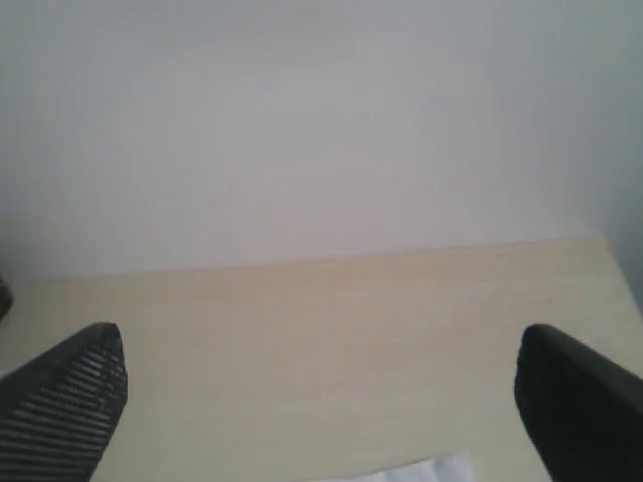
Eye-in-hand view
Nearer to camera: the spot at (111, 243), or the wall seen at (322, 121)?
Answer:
wall seen at (322, 121)
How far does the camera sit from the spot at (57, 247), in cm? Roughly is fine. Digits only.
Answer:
58
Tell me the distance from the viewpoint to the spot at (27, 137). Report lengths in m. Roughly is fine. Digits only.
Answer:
0.47
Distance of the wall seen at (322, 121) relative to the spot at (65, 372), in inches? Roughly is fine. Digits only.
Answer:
14
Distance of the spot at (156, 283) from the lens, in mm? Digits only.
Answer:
594
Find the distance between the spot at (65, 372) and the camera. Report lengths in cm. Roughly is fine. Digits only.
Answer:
9
